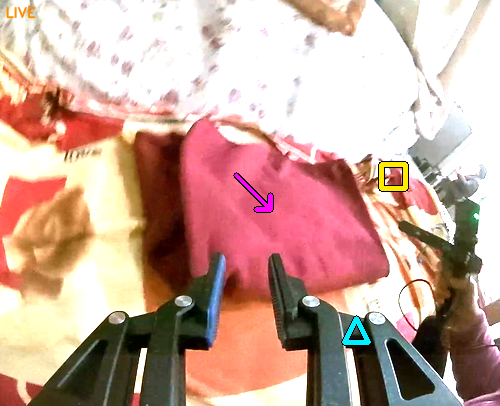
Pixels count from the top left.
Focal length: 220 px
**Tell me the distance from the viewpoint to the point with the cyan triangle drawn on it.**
Along the camera's viewing axis, the point with the cyan triangle drawn on it is 6.6cm out.

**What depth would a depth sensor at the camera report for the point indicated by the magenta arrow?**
In this image, the depth of the point indicated by the magenta arrow is roughly 28.2cm.

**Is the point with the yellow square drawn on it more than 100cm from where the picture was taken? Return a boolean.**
False

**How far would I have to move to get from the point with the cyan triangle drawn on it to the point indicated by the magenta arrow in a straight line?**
The point with the cyan triangle drawn on it and the point indicated by the magenta arrow sit about 22.1cm from each other.

